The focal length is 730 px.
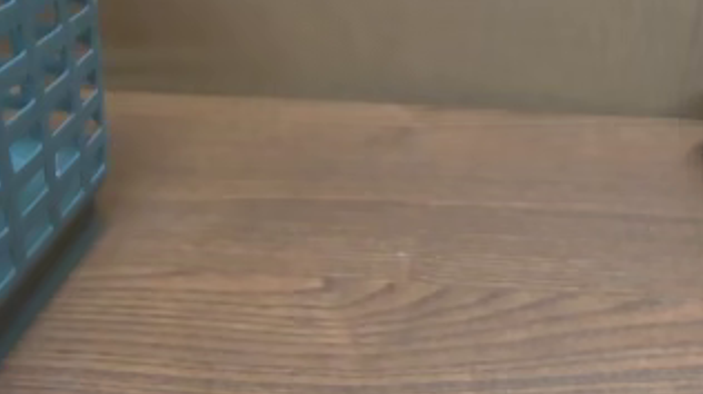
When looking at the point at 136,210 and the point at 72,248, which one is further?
the point at 136,210

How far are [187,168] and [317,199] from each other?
107mm

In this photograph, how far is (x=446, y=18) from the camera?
60.2 centimetres

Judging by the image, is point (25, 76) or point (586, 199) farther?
point (586, 199)

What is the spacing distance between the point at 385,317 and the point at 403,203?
118 millimetres

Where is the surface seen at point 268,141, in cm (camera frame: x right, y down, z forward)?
(-6.2, -4.3, 57.1)

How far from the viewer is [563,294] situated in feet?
1.277

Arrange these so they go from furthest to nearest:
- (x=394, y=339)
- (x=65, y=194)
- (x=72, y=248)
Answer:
1. (x=72, y=248)
2. (x=65, y=194)
3. (x=394, y=339)

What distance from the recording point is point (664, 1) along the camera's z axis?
55.6 cm

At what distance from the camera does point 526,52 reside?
0.601 m

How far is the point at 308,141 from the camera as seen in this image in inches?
22.40

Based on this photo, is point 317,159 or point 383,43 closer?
point 317,159

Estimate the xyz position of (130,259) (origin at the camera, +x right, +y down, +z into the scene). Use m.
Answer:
(-0.126, 0.036, 0.436)

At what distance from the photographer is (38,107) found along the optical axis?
0.348 metres

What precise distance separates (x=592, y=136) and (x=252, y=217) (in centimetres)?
27.9

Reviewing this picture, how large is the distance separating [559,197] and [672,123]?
0.176 m

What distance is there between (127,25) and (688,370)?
54.0 centimetres

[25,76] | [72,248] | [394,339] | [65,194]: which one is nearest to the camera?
[25,76]

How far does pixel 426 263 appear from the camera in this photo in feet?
1.385

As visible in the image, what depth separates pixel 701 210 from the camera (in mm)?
461

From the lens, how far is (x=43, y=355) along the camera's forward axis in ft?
1.205

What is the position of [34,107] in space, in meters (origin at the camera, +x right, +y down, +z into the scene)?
(-0.141, -0.040, 0.343)
